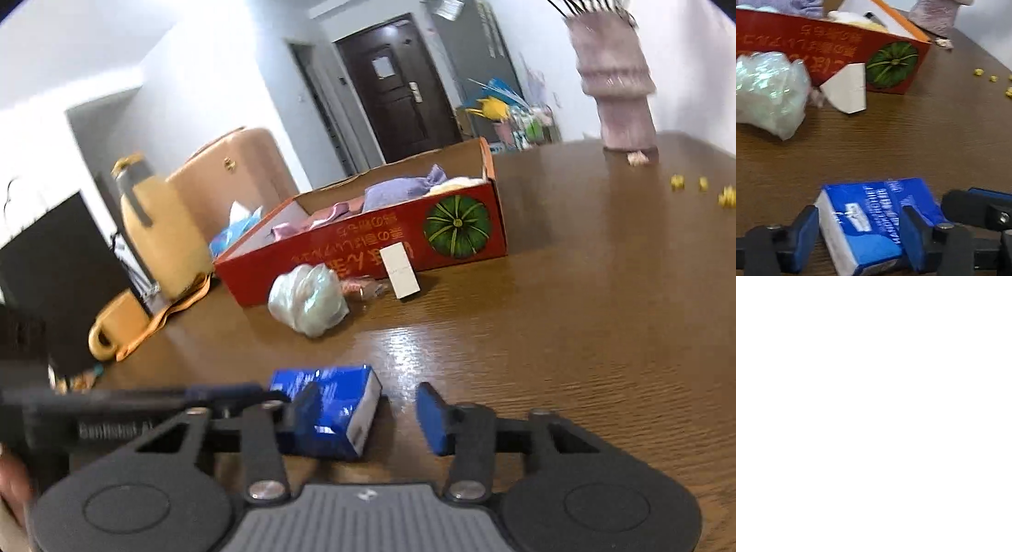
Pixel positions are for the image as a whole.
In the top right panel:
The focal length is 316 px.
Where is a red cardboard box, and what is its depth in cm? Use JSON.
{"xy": [764, 32], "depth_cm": 24.1}
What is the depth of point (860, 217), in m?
0.164
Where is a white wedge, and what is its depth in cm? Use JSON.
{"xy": [847, 92], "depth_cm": 28.1}
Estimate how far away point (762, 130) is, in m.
0.229
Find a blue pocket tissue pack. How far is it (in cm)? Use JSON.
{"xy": [874, 224], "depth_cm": 16.3}
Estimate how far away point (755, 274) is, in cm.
7.1
